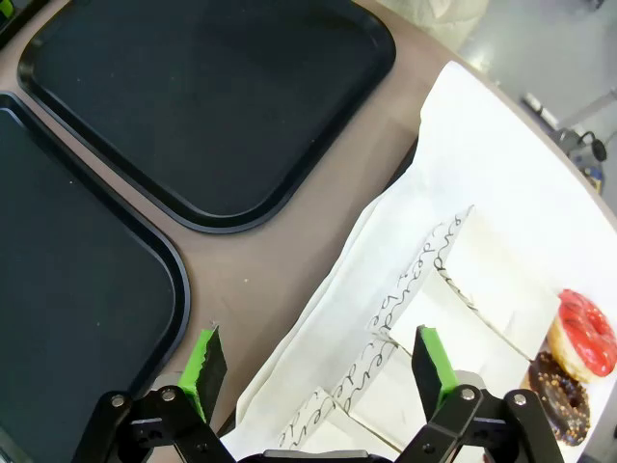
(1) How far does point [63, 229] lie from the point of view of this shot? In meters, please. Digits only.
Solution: 0.215
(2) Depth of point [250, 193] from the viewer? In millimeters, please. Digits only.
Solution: 232
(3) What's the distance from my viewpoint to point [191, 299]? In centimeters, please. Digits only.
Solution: 22.5
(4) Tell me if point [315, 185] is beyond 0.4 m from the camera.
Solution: no
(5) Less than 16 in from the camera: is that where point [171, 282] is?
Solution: yes
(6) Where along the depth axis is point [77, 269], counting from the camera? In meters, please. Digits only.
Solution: 0.211
